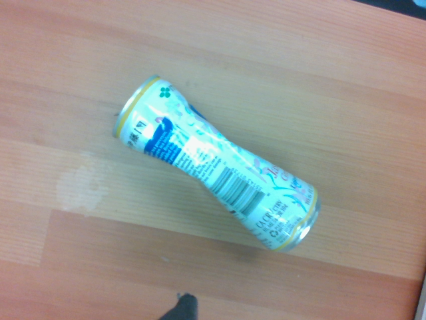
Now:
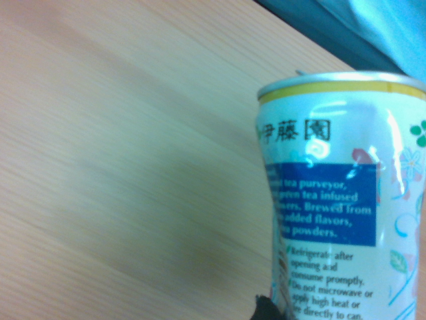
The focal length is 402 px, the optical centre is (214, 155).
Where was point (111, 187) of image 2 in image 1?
[23, 92]
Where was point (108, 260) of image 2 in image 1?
[37, 139]
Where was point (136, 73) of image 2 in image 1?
[13, 11]
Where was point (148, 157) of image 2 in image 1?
[41, 64]
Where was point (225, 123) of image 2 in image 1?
[87, 25]
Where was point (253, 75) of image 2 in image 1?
out of view
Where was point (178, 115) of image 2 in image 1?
[51, 30]
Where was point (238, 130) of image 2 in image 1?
[98, 27]
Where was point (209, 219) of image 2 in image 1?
[98, 94]
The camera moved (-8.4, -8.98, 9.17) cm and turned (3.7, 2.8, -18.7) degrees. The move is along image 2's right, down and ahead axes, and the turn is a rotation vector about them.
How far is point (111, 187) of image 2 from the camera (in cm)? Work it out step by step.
Same point in image 1: (23, 92)
Lens distortion: small
With the camera's turn undone = (23, 92) rotated by (-3.7, -2.8, 18.7) degrees = (28, 55)
Parallax in y = 55 - 187 = -132 px
Pixels from centre = 55 - 155 = -100 px
Depth = (focal length · move down - pixels from centre · move ahead) / parallax = (402 · (-8.98) - (-100) · 9.17) / (-132) = (-3609.96 - (-917)) / (-132) = -2692.96 / (-132) = 20.4 cm
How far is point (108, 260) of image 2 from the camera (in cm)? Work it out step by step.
Same point in image 1: (37, 139)
Lens distortion: small
With the camera's turn undone = (37, 139) rotated by (-3.7, -2.8, 18.7) degrees = (25, 104)
Parallax in y = 104 - 260 = -156 px
Pixels from centre = 104 - 155 = -51 px
Depth = (focal length · move down - pixels from centre · move ahead) / parallax = (402 · (-8.98) - (-51) · 9.17) / (-156) = (-3609.96 - (-467.67)) / (-156) = -3142.29 / (-156) = 20.1 cm
